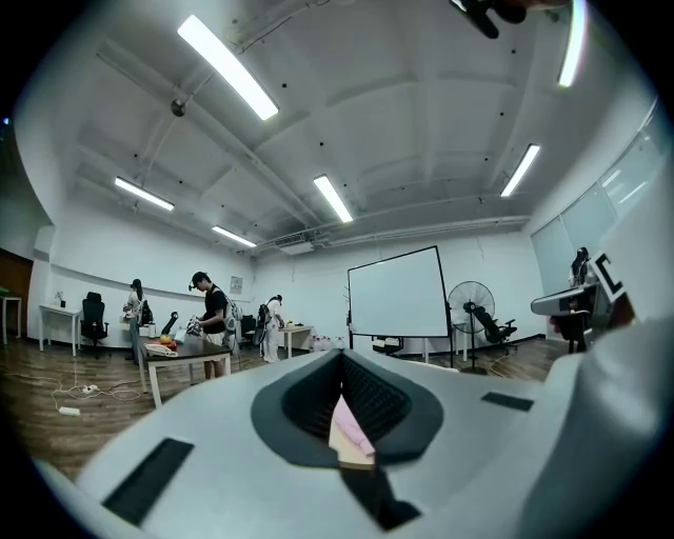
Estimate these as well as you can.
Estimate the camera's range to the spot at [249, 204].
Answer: Around 323 centimeters.
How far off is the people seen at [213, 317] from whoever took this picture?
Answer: Around 164 centimeters.
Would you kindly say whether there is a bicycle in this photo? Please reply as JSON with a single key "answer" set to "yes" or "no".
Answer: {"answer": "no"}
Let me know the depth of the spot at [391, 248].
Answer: Around 380 centimeters.
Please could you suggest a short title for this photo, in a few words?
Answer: Fisheye view of a busy workroom
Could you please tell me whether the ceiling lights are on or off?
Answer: Switched on
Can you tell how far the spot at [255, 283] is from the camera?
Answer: Around 533 centimeters.
